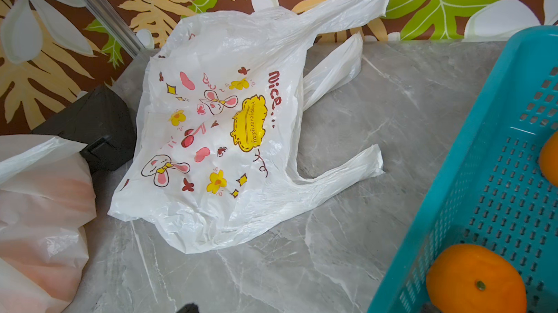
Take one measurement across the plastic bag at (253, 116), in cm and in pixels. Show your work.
True span ≈ 31.5 cm
Edges: (231, 11), (276, 224)
Span in pixels = √((276 − 231)² + (224 − 11)²) = 218 px
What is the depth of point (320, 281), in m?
0.283
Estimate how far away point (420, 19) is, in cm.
42.2
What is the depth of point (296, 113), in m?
0.359
